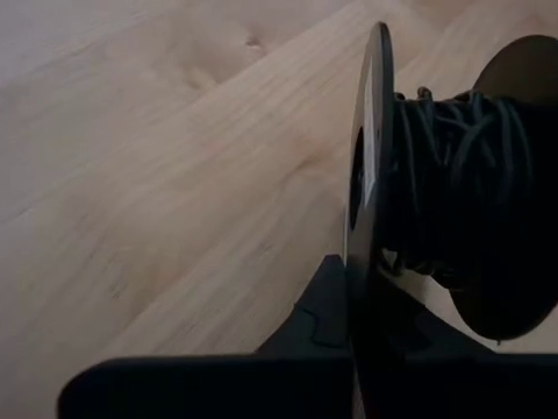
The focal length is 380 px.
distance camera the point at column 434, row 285 ~0.115 metres
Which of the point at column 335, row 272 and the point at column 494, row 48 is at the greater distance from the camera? the point at column 494, row 48
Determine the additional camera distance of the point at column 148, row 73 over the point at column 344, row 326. ~0.074 metres
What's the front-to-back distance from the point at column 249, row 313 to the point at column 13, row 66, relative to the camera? ~0.029 metres
